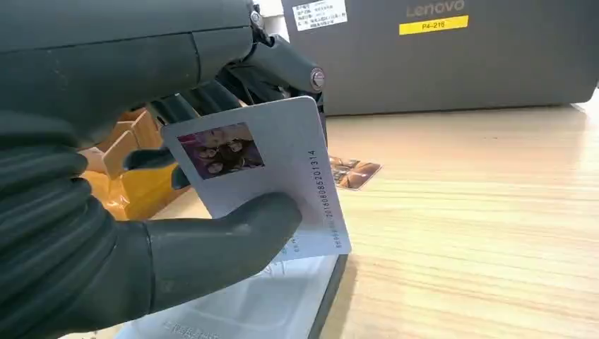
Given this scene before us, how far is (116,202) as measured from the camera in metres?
0.262

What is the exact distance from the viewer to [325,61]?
16.57 inches

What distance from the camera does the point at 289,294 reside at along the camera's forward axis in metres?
0.173

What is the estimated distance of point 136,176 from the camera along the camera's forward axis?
268mm

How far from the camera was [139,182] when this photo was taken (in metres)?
0.272

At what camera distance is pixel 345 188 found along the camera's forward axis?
27.8 cm

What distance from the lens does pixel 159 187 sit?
29.5cm

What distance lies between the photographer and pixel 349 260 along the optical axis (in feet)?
0.642
